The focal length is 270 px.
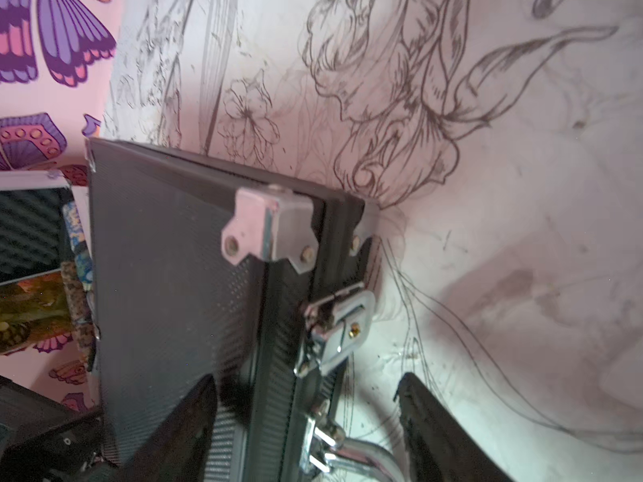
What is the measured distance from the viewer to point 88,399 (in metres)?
0.695

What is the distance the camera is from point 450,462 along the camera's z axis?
0.066m

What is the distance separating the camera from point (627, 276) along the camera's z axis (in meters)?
0.077

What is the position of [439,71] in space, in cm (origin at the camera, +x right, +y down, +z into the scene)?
(4.2, -5.7, 9.9)

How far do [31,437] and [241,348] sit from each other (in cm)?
30.0

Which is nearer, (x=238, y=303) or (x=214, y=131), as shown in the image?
(x=238, y=303)

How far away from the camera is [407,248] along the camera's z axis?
113mm

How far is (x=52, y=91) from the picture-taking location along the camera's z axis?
0.339 m

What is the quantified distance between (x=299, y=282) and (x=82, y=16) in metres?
0.426

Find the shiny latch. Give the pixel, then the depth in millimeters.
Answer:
(336,330), 90 millimeters

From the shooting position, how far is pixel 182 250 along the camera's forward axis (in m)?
0.103

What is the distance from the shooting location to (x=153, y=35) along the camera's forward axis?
0.777 feet

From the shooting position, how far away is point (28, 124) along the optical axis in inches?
14.11

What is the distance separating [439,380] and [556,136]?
8.8 centimetres

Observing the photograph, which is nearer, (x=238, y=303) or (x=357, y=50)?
(x=238, y=303)

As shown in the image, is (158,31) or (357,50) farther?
(158,31)

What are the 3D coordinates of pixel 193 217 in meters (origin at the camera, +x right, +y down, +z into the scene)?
(-0.046, -0.008, 0.094)
